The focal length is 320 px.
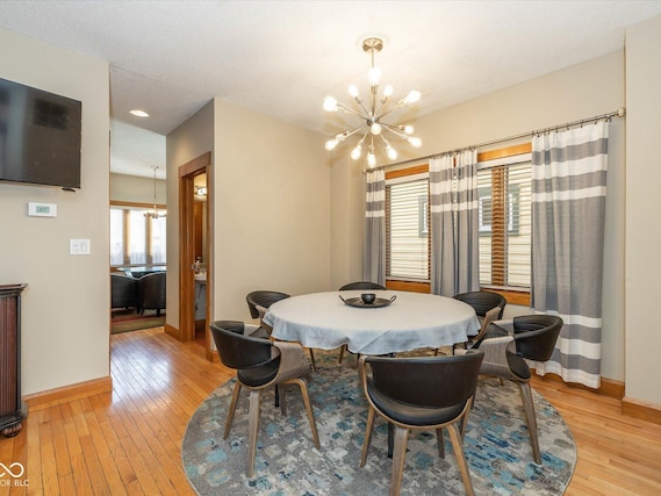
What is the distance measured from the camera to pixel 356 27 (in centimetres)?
228

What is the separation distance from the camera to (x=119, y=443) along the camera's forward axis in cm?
211

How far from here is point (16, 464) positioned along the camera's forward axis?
1.91 metres

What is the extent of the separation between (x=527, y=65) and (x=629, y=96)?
32.6 inches

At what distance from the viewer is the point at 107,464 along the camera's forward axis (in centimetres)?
191

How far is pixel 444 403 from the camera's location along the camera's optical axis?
4.39 ft

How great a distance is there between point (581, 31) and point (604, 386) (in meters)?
2.81

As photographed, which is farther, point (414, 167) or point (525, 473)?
point (414, 167)

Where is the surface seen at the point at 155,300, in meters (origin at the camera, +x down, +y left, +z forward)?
(0.90, 2.99, 5.63)

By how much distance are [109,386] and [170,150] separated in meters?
3.12

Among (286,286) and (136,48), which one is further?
(286,286)

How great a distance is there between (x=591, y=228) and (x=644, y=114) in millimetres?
883

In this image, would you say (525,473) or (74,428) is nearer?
(525,473)

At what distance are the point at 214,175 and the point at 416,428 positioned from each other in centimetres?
308

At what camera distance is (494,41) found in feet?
7.92

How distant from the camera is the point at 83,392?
2765mm

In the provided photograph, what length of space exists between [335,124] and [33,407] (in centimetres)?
404

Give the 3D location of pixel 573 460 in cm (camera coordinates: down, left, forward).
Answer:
(124, -142, 179)

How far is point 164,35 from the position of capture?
2.47 metres

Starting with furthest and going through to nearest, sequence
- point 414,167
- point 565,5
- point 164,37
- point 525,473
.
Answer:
1. point 414,167
2. point 164,37
3. point 565,5
4. point 525,473

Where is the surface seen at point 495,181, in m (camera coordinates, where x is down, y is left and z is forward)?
(-0.69, -1.73, 3.26)

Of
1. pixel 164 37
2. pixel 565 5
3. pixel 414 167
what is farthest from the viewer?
pixel 414 167

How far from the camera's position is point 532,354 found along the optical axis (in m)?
1.79
